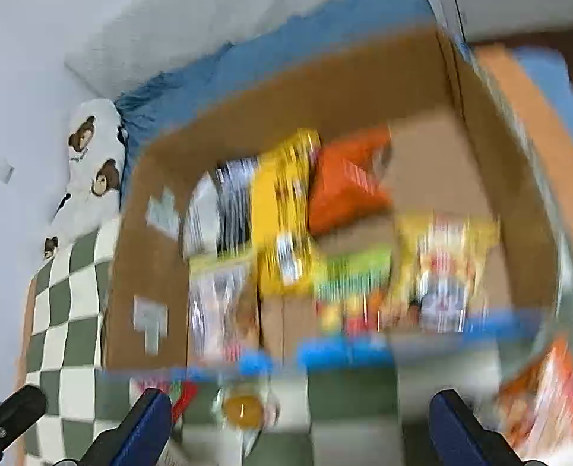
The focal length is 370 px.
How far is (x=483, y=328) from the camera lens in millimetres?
140

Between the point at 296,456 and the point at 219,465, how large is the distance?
0.083m

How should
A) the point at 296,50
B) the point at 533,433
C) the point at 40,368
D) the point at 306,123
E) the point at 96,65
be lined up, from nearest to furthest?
the point at 533,433 → the point at 306,123 → the point at 40,368 → the point at 296,50 → the point at 96,65

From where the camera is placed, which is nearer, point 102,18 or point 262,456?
point 262,456

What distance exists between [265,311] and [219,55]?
53.54 inches

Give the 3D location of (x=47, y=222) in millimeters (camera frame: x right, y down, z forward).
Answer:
(-909, -79, 1195)

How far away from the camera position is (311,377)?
0.277 m

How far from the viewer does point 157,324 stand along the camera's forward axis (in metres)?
0.330

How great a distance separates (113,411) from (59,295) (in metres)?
0.234

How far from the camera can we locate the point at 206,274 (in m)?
0.315

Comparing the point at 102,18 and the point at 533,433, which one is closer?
the point at 533,433

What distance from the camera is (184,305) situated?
0.368 meters

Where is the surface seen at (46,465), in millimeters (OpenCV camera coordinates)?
(-366, 322, 375)

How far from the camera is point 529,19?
1258 millimetres

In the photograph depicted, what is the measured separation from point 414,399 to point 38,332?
0.582 metres

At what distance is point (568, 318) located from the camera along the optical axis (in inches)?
7.59

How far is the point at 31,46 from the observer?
1.224 m

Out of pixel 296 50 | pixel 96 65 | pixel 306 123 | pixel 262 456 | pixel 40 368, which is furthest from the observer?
pixel 96 65

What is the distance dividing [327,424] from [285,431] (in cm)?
3.9

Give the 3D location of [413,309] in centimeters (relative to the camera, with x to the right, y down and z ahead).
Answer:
(8.4, 4.9, 22.9)

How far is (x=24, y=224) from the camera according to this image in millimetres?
1094

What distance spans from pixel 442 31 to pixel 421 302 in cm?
20.4

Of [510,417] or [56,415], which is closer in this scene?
[510,417]
